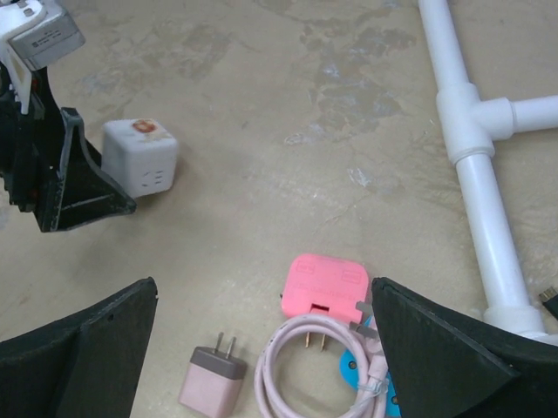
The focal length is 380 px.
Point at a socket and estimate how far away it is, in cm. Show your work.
Pixel: (140, 157)
Edge pixels: (139, 119), (139, 196)
Span in the image = 196 - 119 = 77 px
Actual span ≈ 7.4 cm
Distance from the camera = focal length * actual span / span in the image = 380 * 7.4 / 77 = 36.5 cm
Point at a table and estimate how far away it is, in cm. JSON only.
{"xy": [259, 104], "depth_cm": 41.1}
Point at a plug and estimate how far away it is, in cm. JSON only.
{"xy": [325, 288], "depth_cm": 30.0}
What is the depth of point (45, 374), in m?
0.07
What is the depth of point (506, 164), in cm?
31.0
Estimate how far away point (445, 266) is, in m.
0.29
